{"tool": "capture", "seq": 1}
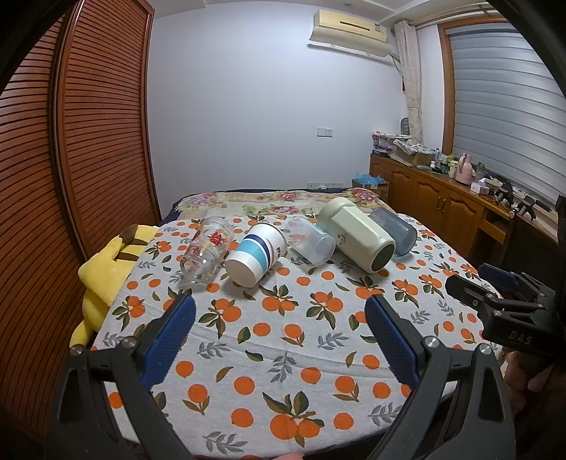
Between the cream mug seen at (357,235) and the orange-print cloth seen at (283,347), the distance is 8.0 in.
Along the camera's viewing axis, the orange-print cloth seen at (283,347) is 8.6 in out.
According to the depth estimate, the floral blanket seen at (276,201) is 54.4 in from the camera.
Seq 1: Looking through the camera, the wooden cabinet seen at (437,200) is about 53.3 in away.
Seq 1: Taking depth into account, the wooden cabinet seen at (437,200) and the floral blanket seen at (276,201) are 49.2 in apart.
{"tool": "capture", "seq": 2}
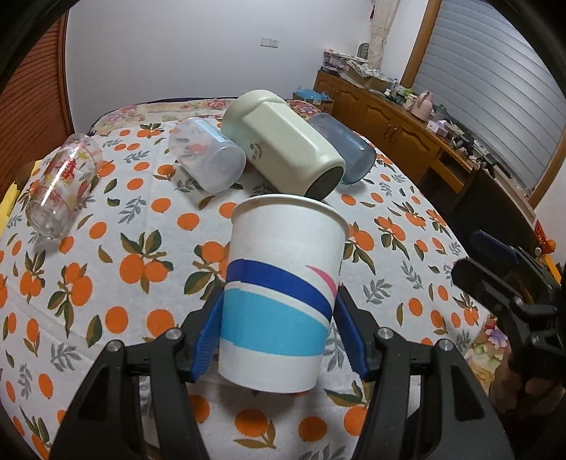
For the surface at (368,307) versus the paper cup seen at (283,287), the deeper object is the surface at (368,307).
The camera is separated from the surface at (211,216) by 7.7 in.
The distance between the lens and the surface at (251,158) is 8.5 in.
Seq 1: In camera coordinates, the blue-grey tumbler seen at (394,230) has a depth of 14.7 in.
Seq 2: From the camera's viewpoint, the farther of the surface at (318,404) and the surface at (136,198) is the surface at (136,198).
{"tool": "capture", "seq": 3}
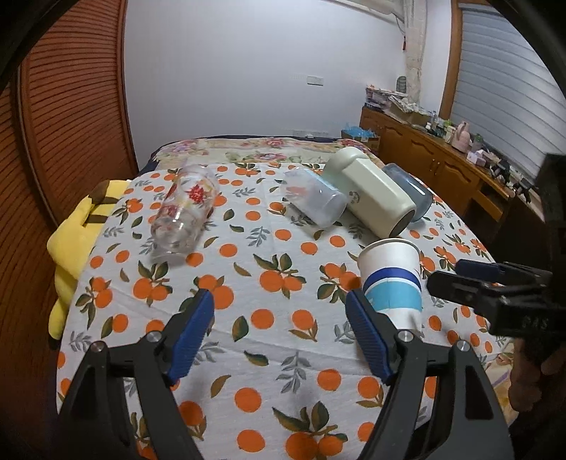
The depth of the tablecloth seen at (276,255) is 9.7 in.
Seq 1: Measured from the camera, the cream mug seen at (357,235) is 12.8 in away.
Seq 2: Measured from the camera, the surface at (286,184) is 7.7 in away.
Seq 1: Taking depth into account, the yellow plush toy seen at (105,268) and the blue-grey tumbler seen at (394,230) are 25.9 in apart.
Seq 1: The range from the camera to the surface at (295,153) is 85.1 in.
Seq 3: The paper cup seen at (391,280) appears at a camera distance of 6.4 in.
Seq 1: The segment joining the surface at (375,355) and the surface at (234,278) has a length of 8.4 in.
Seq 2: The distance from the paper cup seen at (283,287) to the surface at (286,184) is 5.1 in.
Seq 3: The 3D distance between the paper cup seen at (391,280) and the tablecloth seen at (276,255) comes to 5.1 in.
